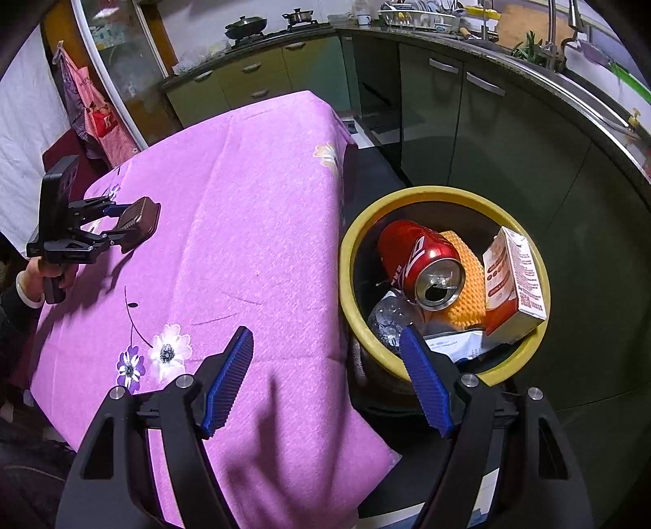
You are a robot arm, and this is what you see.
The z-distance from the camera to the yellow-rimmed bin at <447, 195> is 0.271m.
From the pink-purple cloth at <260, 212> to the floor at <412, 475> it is 0.866m.
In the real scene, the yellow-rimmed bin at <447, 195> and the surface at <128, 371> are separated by 0.396m, point to point.
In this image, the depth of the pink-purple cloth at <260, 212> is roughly 0.235m.
